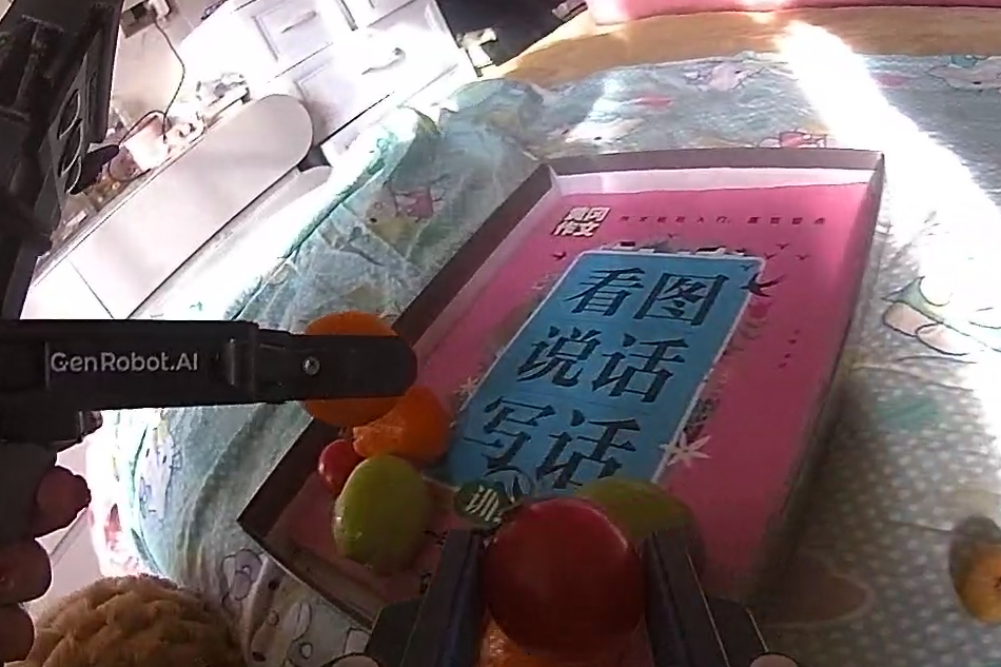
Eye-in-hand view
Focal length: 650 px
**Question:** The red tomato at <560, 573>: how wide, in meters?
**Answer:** 0.03 m

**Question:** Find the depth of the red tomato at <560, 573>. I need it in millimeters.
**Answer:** 107 mm

